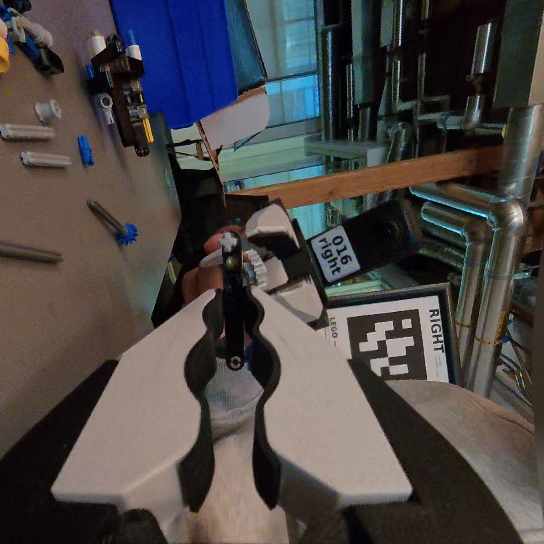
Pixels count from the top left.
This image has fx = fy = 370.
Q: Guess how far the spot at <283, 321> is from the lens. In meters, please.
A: About 0.110 m.
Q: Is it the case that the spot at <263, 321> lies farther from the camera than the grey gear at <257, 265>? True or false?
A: False.
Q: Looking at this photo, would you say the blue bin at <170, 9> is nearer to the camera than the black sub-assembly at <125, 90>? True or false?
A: False.
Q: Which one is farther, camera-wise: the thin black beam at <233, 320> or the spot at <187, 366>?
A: The thin black beam at <233, 320>.
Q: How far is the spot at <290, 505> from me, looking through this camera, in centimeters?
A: About 6.7 cm.
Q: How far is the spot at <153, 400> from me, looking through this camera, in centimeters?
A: About 7.7 cm.
